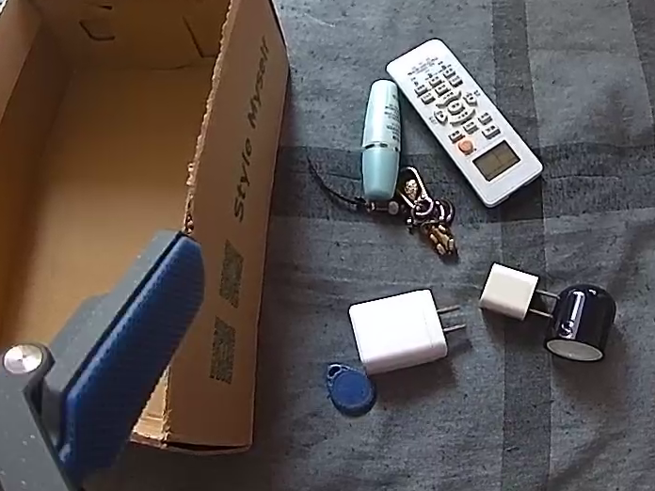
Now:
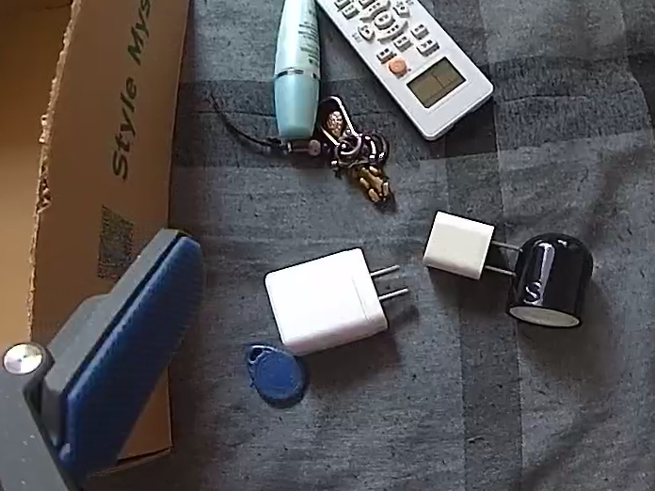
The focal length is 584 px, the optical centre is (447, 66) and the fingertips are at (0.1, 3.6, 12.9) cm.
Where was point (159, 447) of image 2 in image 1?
[240, 443]
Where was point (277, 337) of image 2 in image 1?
[355, 357]
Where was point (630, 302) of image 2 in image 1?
[644, 343]
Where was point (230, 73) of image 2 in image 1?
[323, 142]
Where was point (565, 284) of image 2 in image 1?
[593, 323]
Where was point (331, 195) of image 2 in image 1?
[405, 246]
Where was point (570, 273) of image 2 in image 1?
[597, 315]
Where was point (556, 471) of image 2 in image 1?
[576, 479]
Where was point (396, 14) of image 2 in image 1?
[466, 103]
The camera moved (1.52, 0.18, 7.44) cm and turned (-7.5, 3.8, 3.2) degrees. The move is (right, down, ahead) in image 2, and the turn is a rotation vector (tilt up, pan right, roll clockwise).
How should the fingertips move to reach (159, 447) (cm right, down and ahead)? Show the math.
Match in image 1: (240, 443)
Lens distortion: too large to triangulate
Depth ≈ 21.3 cm
Right of the camera ≈ -14.0 cm
Down from the camera ≈ 18.6 cm
From the fingertips = (right, down, depth) - fingertips = (-14.0, 18.6, 21.3) - (0.1, 3.6, 12.9) = (-14.1, 15.0, 8.4) cm
Would closing now pinch that exact spot? no
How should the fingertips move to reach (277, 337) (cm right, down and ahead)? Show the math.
Match in image 1: (355, 357)
Lens distortion: too large to triangulate
Depth ≈ 26.3 cm
Right of the camera ≈ -8.6 cm
Down from the camera ≈ 13.7 cm
From the fingertips = (right, down, depth) - fingertips = (-8.6, 13.7, 26.3) - (0.1, 3.6, 12.9) = (-8.7, 10.1, 13.4) cm
Would closing now pinch that exact spot? no
